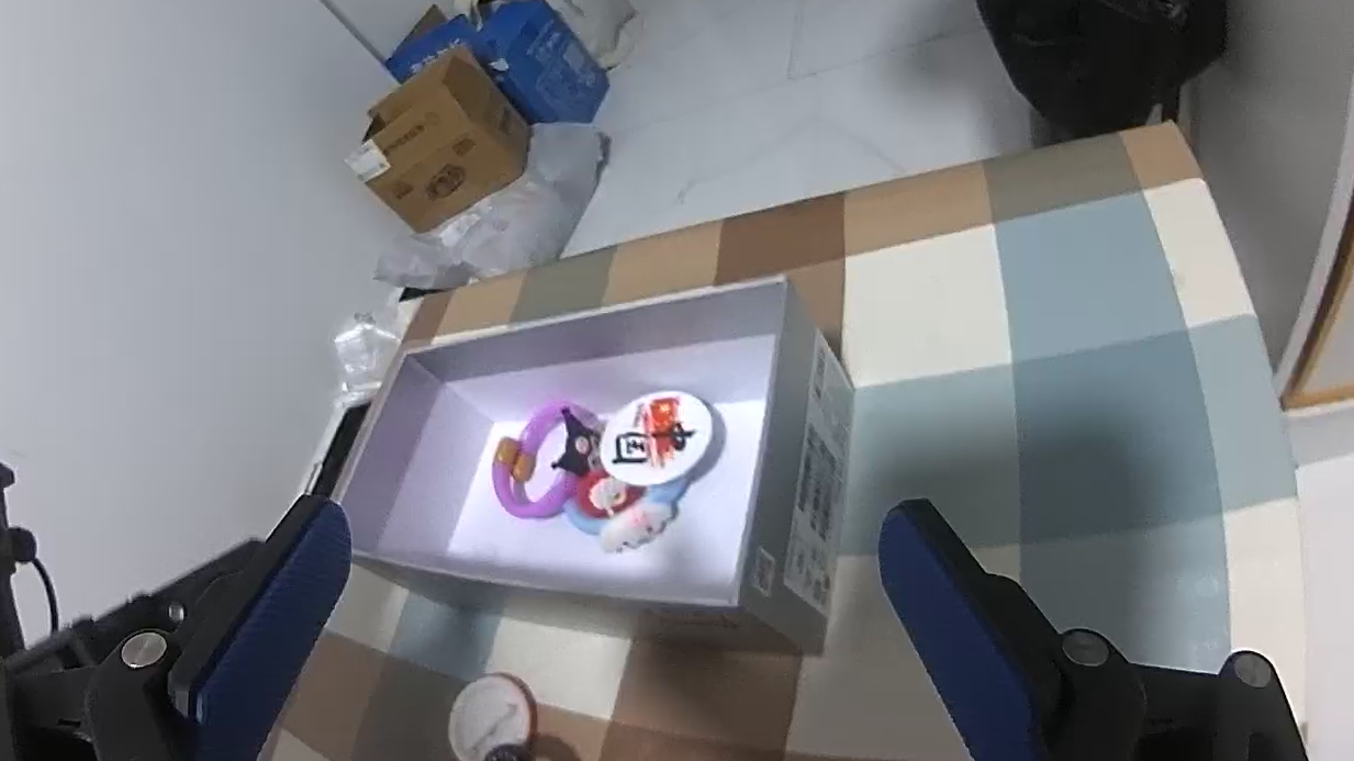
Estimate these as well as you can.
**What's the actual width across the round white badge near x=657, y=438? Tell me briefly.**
About 0.043 meters, judging by the image.

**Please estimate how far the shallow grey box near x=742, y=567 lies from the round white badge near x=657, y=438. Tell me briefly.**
Around 0.097 meters, point to point.

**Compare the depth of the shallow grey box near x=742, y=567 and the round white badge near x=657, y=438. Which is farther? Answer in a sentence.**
The round white badge is further away.

